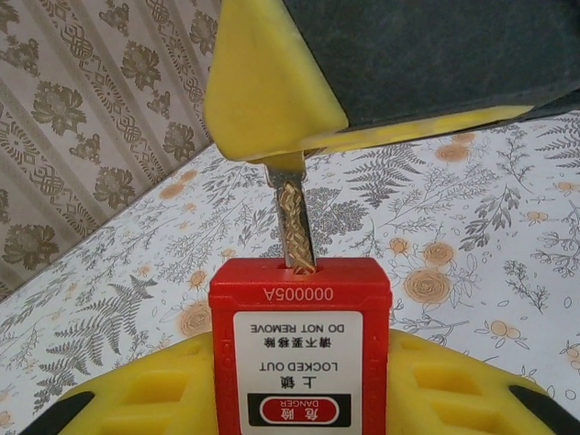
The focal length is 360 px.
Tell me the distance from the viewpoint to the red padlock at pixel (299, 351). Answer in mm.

75

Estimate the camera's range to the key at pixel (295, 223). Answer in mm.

82

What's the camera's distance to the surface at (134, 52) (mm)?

551

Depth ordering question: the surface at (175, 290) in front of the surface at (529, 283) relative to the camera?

No

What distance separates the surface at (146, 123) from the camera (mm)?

592

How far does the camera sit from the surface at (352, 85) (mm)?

53

